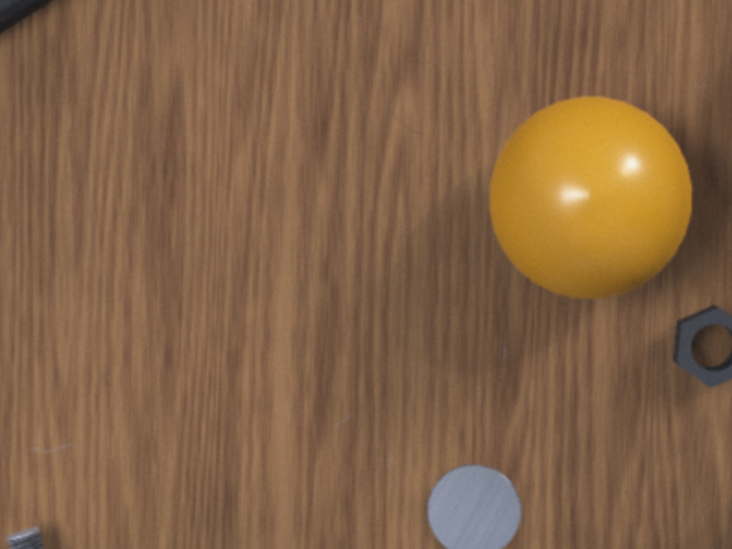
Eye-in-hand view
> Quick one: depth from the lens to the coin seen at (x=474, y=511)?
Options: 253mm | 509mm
253mm
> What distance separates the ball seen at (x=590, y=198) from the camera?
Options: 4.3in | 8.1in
8.1in
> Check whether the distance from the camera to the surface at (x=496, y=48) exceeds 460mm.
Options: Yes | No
No
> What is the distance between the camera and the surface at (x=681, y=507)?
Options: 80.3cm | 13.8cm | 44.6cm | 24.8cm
24.8cm
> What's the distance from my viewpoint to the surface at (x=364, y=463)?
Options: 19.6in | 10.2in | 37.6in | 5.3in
10.2in
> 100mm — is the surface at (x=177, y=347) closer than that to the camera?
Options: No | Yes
No
